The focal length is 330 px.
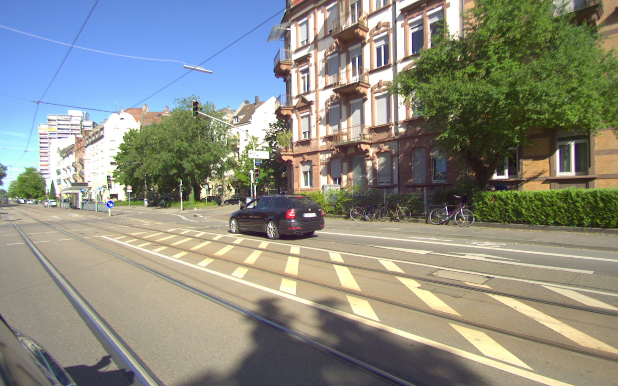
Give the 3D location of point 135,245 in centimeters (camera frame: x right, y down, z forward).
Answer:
(-599, 178, 1129)

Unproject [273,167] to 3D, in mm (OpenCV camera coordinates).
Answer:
(-3585, -2518, 33697)

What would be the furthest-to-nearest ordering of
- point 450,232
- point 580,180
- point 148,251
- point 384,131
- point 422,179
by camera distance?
point 384,131 > point 422,179 > point 580,180 > point 450,232 > point 148,251

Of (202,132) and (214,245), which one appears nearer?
(214,245)

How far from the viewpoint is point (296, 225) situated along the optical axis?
32.0 ft

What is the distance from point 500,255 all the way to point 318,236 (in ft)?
15.5

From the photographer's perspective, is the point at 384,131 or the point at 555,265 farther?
the point at 384,131

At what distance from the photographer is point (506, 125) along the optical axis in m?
10.6

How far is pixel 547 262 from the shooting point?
265 inches

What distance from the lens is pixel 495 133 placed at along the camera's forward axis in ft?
35.6

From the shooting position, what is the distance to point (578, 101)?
9.44 m

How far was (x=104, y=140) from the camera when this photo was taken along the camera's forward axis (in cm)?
7259

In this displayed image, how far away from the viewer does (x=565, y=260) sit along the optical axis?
692cm

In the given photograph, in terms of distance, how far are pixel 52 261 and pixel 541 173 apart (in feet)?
60.9

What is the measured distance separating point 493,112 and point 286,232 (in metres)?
7.88

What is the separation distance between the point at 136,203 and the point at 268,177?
124 feet

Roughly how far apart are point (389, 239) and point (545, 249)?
14.0 feet

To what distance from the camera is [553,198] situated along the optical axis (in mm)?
10554

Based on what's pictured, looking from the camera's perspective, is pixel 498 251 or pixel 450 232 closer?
pixel 498 251

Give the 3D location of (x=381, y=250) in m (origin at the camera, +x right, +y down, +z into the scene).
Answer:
(1.91, 1.48, 8.76)

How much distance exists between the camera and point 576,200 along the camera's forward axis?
33.1ft

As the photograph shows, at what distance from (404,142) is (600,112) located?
10.4m

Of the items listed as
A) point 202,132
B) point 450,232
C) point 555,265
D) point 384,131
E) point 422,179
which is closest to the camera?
point 555,265
